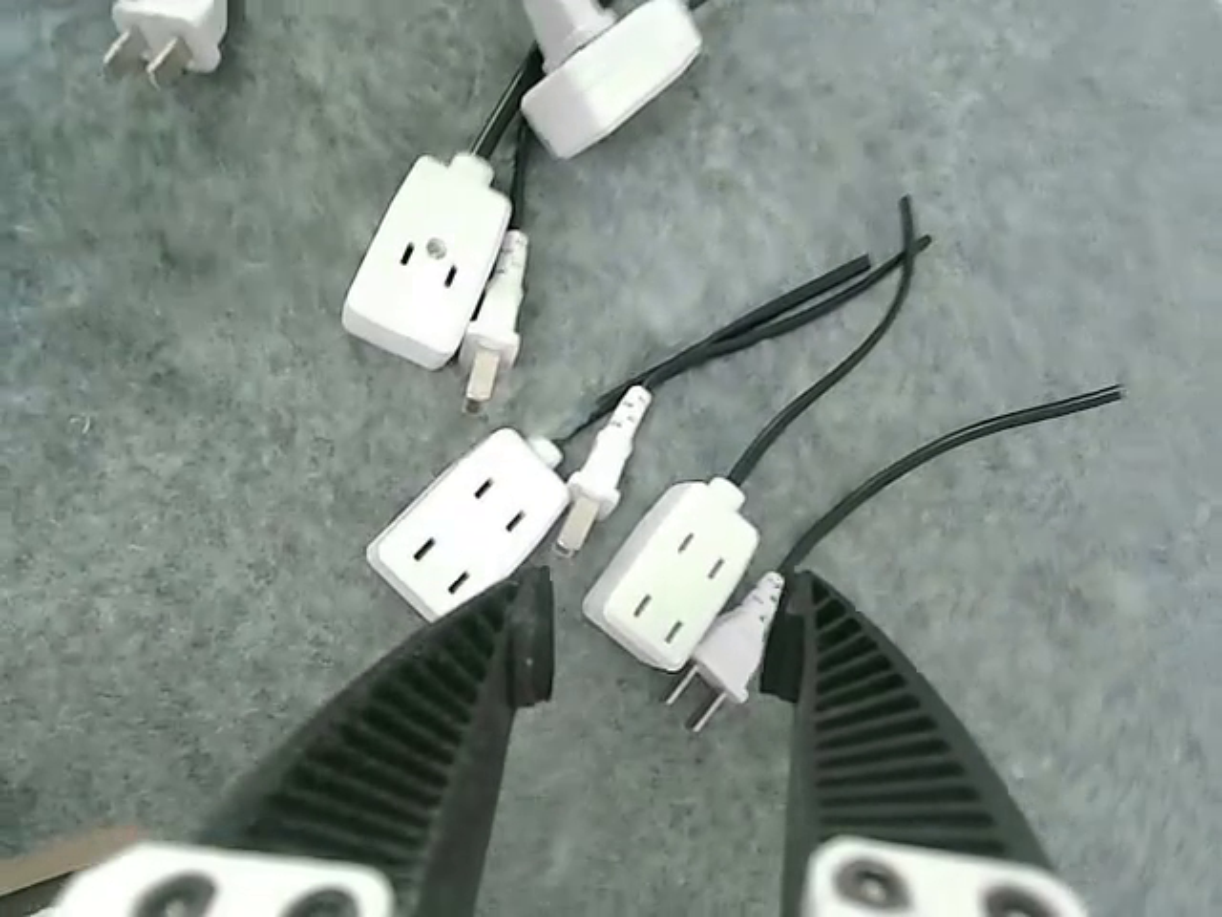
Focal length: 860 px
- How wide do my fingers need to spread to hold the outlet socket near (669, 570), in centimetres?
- Looks like 3.2 centimetres.
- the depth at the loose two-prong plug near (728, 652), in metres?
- It's roughly 0.246 metres from the lens.
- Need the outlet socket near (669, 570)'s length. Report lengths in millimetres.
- 56 millimetres or so.
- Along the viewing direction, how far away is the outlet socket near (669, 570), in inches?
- 9.2 inches from the camera.
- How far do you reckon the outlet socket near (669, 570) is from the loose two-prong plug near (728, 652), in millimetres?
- The distance is about 33 millimetres.
